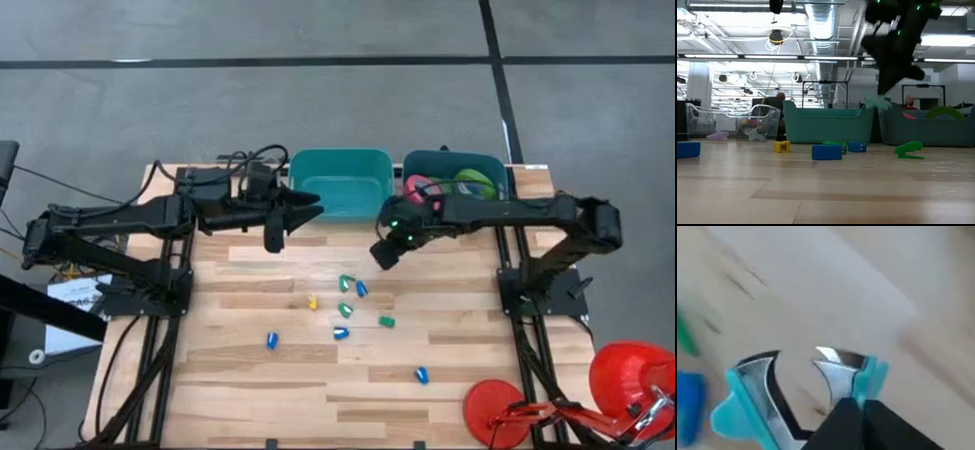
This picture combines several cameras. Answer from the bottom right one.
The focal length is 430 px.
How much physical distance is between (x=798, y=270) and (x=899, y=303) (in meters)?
0.055

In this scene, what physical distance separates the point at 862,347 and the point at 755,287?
0.065 m

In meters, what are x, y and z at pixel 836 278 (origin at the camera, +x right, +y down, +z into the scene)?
(0.005, -0.031, 0.223)

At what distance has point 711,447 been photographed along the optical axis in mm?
230

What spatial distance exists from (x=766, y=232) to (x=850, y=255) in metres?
0.047

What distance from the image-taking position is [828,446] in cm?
7.6

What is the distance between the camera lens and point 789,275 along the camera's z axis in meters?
0.227

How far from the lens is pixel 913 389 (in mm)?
215

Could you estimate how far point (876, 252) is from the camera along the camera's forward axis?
221 millimetres

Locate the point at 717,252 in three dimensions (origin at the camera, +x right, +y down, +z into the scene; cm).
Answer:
(-5.9, -4.7, 23.4)

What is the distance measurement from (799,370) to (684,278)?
8.2cm

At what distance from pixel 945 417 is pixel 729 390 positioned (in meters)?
0.113

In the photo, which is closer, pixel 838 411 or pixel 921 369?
pixel 838 411

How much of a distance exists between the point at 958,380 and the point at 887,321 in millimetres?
45

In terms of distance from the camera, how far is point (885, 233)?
0.220 metres

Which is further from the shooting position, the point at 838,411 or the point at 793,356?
the point at 793,356

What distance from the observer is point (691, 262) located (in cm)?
23.6

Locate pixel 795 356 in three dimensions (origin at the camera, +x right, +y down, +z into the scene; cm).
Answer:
(-1.6, 1.0, 22.5)

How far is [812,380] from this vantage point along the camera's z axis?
0.732 feet

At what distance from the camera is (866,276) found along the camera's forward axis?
0.724ft
